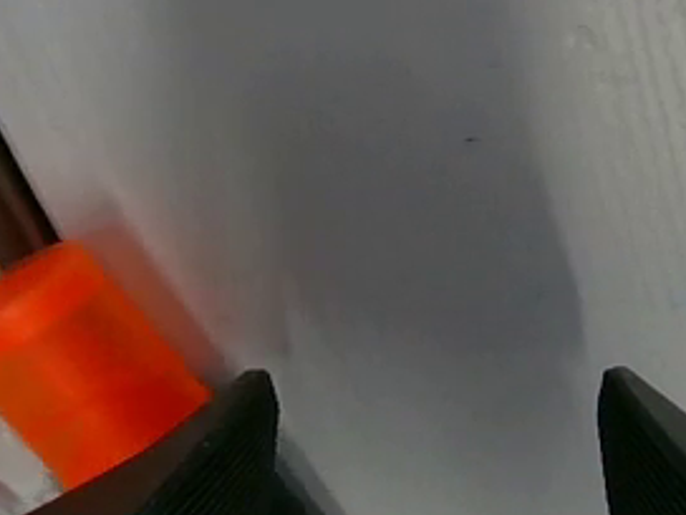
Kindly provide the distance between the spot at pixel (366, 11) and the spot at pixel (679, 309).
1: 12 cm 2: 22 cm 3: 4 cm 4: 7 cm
4

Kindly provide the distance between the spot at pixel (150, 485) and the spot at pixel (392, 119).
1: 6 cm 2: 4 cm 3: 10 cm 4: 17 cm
1

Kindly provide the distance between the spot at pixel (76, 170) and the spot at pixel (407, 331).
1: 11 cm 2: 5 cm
2

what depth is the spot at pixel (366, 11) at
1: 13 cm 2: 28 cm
1

